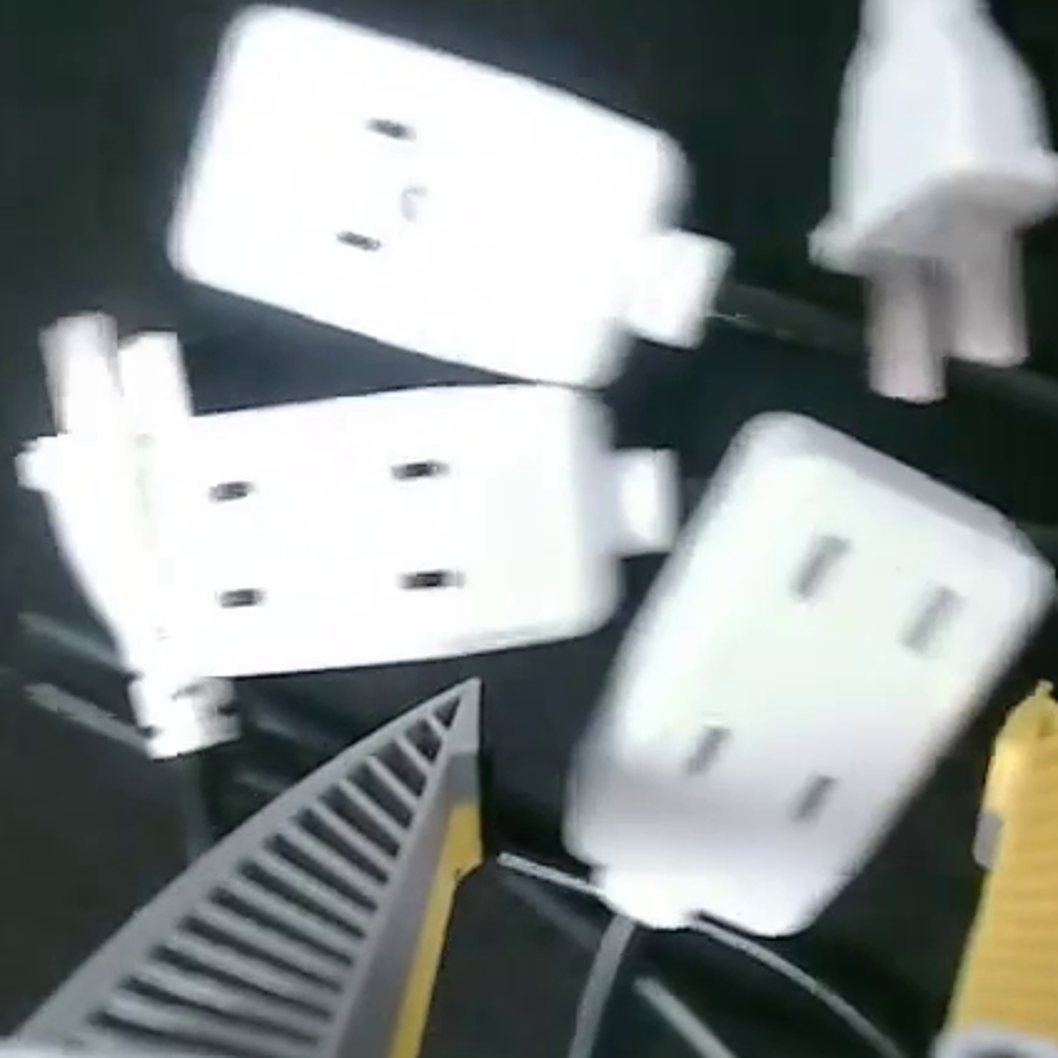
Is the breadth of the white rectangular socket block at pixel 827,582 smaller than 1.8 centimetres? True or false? false
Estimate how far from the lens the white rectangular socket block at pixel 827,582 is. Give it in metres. ~0.107 metres
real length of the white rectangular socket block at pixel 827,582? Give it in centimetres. ~5.4 centimetres
